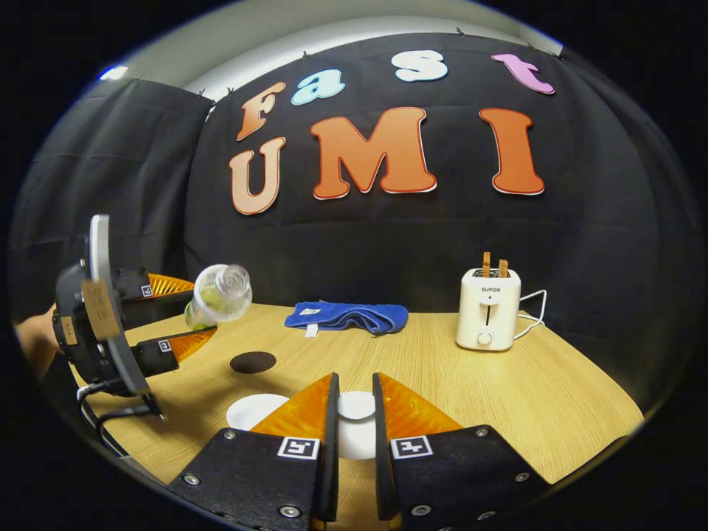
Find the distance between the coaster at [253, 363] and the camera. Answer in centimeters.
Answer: 37.9
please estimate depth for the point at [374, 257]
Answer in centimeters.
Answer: 62.5
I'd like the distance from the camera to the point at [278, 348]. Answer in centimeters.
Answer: 45.4
